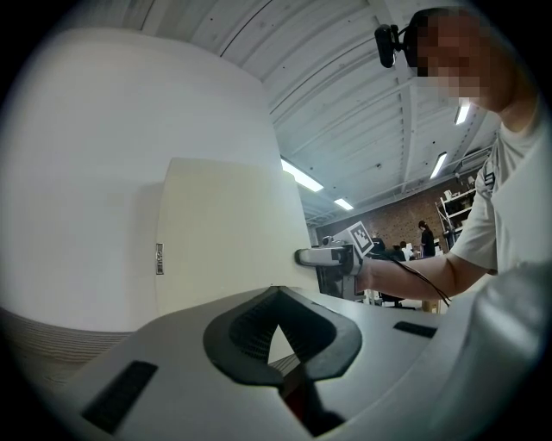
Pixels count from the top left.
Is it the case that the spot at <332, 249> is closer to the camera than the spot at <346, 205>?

Yes

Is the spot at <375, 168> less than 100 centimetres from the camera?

No

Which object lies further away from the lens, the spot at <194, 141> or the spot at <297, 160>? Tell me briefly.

The spot at <297, 160>, it's more distant.

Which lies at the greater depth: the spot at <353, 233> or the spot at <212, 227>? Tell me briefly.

The spot at <353, 233> is further away.

